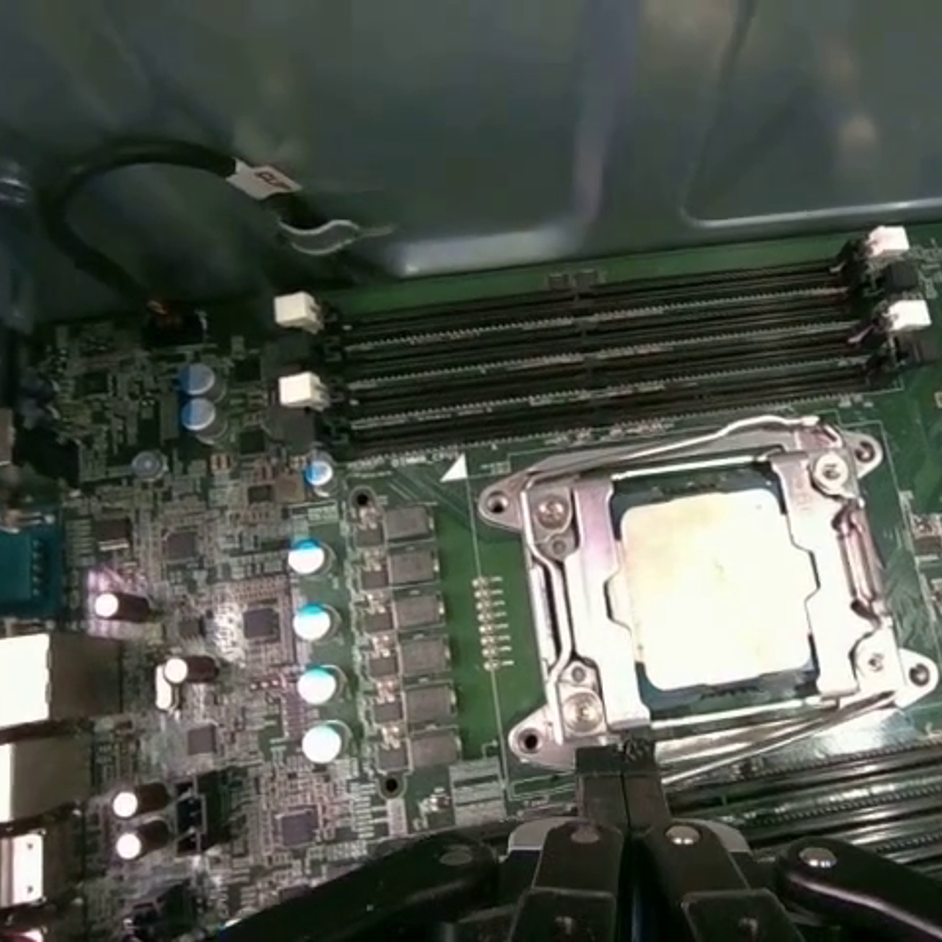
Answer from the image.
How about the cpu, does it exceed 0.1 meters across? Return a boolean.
false

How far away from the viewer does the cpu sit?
It's 0.181 meters away.

